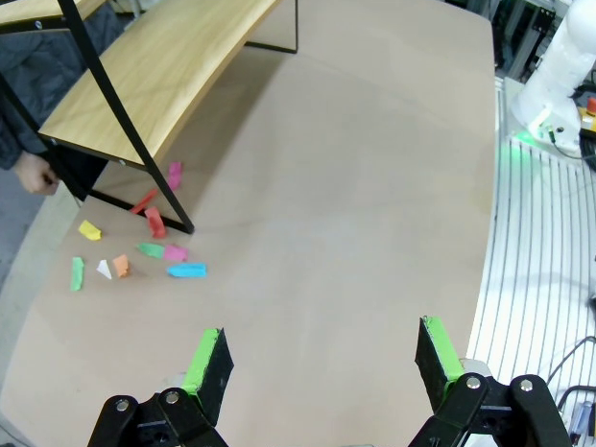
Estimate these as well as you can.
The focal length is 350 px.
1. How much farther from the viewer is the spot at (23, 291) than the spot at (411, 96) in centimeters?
76.5
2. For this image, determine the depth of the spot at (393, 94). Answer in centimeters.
57.0
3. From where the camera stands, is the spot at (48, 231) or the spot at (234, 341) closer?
spot at (234, 341)
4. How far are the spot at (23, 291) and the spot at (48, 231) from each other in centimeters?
33.7
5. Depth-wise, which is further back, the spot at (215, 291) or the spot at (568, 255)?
spot at (568, 255)
